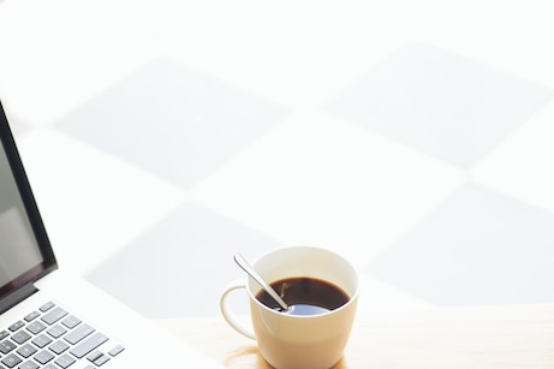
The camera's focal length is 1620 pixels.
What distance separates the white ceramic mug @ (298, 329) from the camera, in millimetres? Around 1370mm.
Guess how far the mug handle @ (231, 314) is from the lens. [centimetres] Estimated at 145.7cm.
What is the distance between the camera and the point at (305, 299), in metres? 1.424m.
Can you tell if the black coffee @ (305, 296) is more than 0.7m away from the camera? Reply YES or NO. YES.
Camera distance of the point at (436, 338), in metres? 1.436m from the camera.
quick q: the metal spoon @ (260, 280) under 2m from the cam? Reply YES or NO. YES.
